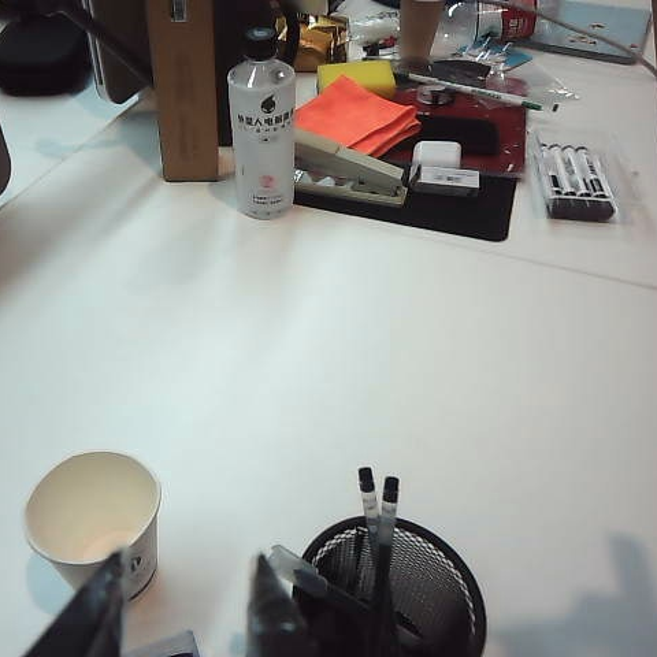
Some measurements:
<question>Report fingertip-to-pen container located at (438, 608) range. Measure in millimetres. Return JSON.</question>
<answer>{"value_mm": 277}</answer>
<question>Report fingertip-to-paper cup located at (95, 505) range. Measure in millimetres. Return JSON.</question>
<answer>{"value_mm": 292}</answer>
